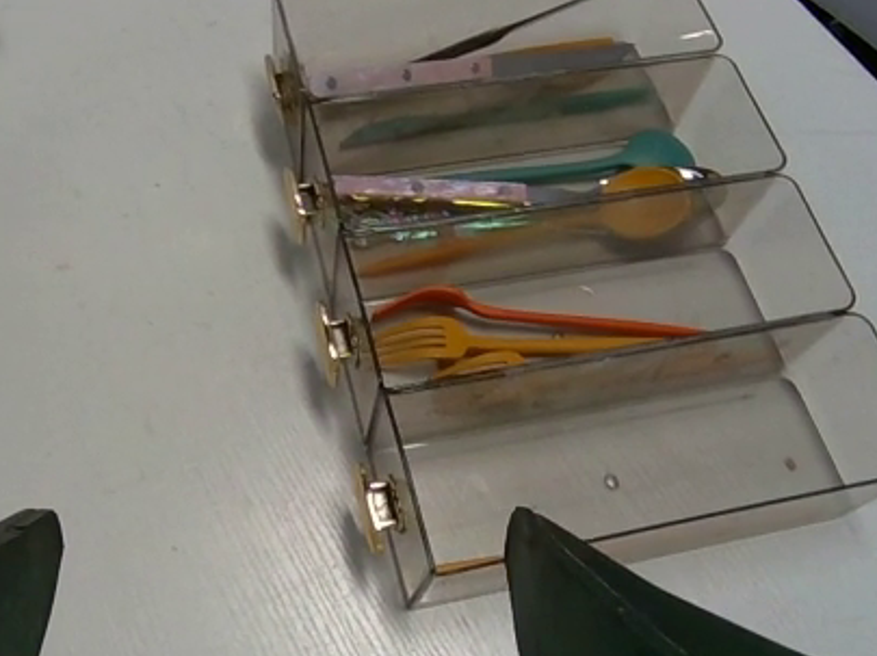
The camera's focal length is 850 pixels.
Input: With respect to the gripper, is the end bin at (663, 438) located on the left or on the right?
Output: Right
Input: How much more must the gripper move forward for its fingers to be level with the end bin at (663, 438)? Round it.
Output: 0.18 metres
